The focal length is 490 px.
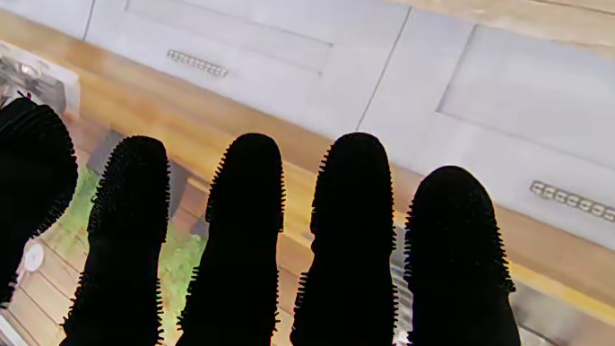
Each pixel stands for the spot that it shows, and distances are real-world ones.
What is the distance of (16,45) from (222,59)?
0.314 m

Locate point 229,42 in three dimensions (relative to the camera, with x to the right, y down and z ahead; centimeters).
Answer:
(-7.8, -12.8, 47.3)

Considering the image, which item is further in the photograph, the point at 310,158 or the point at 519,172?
the point at 310,158

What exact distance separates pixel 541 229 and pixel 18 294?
49.5cm

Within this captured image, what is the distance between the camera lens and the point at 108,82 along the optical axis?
1.730 ft

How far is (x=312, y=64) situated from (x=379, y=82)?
6.1 centimetres

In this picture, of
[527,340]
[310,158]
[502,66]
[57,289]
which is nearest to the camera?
[527,340]

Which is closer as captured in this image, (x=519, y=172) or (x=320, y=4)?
(x=519, y=172)

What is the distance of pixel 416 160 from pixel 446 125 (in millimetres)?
33

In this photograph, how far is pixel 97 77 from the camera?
1.752 ft

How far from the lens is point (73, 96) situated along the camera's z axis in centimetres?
54.2

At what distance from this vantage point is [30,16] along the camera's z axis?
573 millimetres

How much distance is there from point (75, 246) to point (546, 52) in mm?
450

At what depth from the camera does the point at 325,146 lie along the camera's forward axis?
16.87 inches

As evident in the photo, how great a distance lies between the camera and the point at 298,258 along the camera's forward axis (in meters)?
0.409

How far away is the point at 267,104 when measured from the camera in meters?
0.454

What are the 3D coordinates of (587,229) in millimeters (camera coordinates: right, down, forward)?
(178, 37, 364)

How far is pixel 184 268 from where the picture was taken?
0.437 metres

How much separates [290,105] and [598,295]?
257mm

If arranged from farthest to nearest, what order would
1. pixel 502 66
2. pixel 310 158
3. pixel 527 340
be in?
1. pixel 310 158
2. pixel 502 66
3. pixel 527 340

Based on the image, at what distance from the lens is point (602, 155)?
36.7cm

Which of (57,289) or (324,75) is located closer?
(324,75)

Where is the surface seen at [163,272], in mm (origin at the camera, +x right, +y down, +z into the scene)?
(-134, 93, 441)
